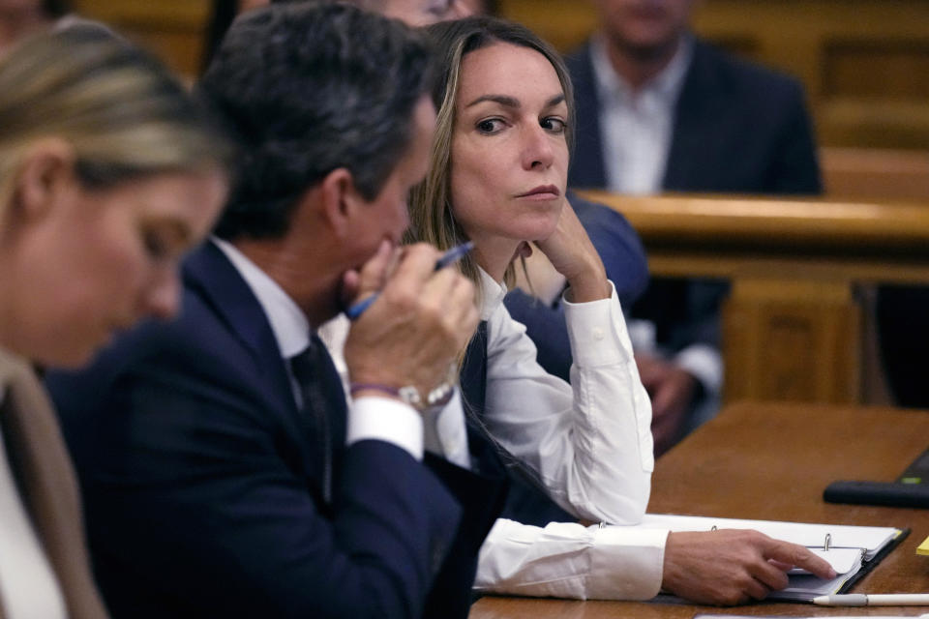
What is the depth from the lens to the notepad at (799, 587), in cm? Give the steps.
Edge pixels: (637, 528), (898, 543)
Physical size parallel to the image plane ≈ 20.6 cm
Size in pixels = √((898 − 637)² + (543 − 528)²) = 261 px
Focal length ≈ 7150 px
Distance from the camera = focal length × physical size / size in pixels = 7150 × 20.6 / 261 = 564.3 cm
